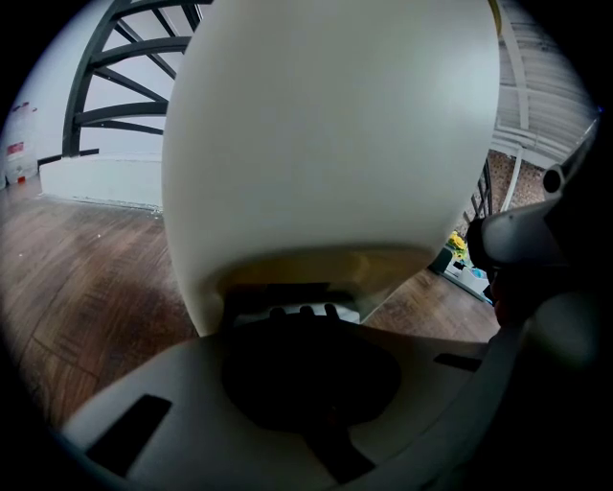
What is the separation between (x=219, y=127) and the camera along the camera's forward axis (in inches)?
2.47

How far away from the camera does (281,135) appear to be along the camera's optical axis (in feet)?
0.17

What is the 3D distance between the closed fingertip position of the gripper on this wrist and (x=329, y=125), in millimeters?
120

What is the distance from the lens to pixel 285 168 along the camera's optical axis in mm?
55

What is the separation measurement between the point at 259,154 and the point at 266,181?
0.49 inches

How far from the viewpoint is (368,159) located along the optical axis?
56 millimetres

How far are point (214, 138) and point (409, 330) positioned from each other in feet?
1.05

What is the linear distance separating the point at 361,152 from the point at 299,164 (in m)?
0.03

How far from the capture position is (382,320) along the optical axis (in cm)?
19.1

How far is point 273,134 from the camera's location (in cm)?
5.2

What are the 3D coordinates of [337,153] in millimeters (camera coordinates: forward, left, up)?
(55, -13, 38)

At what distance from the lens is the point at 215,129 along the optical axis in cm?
6.4

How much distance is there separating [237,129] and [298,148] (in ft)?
0.10

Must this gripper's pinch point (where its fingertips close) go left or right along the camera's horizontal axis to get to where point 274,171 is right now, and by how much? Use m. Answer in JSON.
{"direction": "left", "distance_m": 0.021}

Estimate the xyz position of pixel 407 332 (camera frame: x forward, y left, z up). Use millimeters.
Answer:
(180, -158, -140)

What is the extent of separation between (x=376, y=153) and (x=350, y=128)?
0.02 m

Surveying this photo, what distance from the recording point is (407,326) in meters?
0.19

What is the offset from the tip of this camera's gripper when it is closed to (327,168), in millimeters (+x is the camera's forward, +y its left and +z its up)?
(-54, 0, 85)

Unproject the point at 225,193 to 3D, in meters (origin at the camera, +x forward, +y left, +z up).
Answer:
(0.055, 0.035, 0.022)

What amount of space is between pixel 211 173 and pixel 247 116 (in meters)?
0.03

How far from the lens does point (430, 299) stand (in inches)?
11.21
